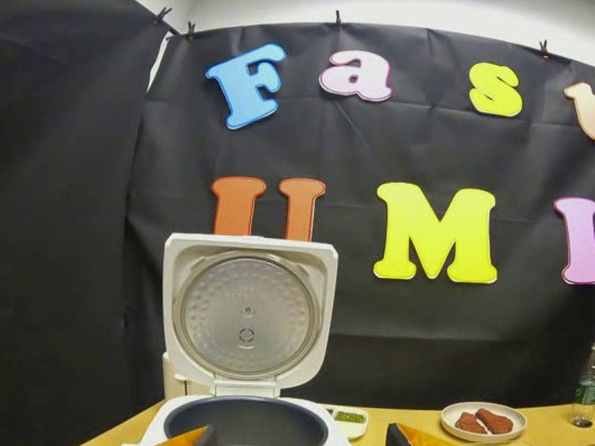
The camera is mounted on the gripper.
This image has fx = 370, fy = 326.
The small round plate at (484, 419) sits 56.8 cm from the camera.
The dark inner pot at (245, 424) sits 39.3 cm from the camera.
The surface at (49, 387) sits 63.5 cm from the camera.
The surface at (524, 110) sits 89.2 cm from the camera.
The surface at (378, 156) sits 94.7 cm from the camera.
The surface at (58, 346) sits 69.0 cm from the camera.
